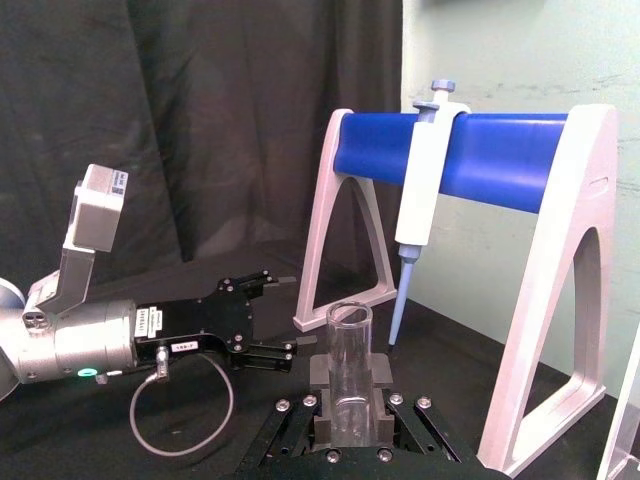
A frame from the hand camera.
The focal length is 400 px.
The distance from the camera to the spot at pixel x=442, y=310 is ninety-four centimetres.
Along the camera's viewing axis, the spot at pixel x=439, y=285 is ninety-three centimetres out.
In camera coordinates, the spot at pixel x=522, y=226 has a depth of seventy-two centimetres.
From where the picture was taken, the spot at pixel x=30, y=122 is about fifty-seven centimetres away.
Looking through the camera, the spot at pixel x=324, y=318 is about fifty-three centimetres away.
